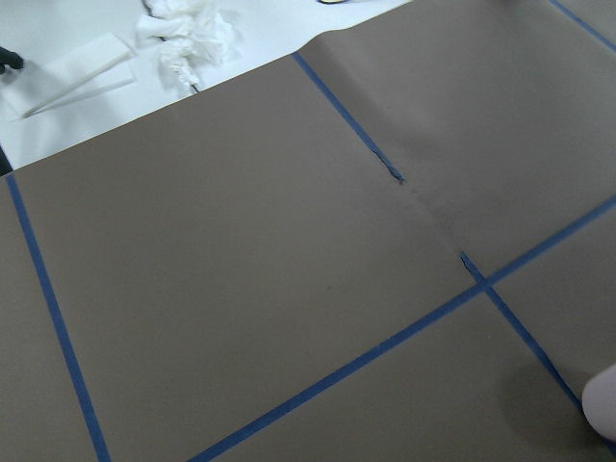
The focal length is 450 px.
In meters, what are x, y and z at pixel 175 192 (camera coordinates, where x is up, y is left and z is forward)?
(0.047, 0.155, 0.521)

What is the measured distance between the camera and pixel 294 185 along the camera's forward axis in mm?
525

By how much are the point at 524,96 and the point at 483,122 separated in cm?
7.5

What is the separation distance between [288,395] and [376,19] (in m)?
0.53

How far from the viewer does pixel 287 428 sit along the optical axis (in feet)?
1.34

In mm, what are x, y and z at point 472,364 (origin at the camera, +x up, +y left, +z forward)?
(-127, -159, 434)

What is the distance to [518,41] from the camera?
0.63 metres

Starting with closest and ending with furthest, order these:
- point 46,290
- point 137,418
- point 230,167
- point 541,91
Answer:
point 137,418
point 46,290
point 230,167
point 541,91

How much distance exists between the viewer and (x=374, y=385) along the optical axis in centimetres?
42.6

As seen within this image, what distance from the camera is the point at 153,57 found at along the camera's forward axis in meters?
0.76

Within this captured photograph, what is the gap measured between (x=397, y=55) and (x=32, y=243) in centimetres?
51.5

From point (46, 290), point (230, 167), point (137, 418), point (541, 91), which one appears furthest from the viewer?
point (541, 91)

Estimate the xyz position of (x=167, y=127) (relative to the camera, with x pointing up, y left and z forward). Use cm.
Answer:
(13.4, 17.7, 56.5)

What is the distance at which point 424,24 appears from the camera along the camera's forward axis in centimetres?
64.6

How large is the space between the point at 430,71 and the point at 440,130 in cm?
10.0

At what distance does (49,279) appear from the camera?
475 mm

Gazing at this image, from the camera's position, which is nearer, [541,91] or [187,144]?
[187,144]

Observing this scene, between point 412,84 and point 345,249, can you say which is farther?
point 412,84

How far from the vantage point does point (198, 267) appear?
0.48 meters

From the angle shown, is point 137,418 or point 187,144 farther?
point 187,144

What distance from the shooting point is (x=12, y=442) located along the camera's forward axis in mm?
405

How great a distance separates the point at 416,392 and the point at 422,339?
5.1cm

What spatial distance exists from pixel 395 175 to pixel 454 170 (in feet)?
0.23
